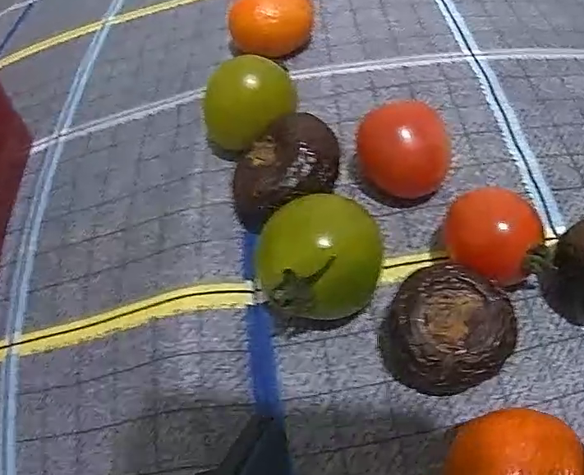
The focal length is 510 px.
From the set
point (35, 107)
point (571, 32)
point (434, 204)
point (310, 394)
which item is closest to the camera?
point (310, 394)

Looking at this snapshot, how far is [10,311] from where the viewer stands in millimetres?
179

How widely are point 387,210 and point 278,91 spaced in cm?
5.9

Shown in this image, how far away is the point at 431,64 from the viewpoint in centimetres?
21.7

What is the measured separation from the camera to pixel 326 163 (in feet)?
0.515

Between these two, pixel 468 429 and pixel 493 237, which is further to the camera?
pixel 493 237

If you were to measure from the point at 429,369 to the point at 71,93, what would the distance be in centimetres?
23.9

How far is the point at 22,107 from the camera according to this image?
26.1 centimetres

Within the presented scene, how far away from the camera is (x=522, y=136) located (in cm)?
18.3

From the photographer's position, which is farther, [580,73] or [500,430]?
[580,73]

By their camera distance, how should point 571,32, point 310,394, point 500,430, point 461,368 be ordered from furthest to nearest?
point 571,32 > point 310,394 > point 461,368 > point 500,430

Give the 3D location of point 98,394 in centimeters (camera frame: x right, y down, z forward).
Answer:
(-6.6, 4.8, 15.1)

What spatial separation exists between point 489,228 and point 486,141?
0.067 metres

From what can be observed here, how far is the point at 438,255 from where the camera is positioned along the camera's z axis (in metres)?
0.158

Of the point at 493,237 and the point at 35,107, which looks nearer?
the point at 493,237

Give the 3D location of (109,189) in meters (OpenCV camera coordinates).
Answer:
(-0.078, -0.021, 0.203)

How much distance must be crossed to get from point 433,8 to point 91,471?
261 millimetres

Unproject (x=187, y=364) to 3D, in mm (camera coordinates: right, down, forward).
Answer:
(-34, 38, 151)

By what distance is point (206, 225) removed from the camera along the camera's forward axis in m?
0.181

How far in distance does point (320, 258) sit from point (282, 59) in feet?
0.459

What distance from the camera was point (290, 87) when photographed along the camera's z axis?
0.599ft

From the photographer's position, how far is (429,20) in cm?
23.9

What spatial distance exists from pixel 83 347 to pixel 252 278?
2.57 inches
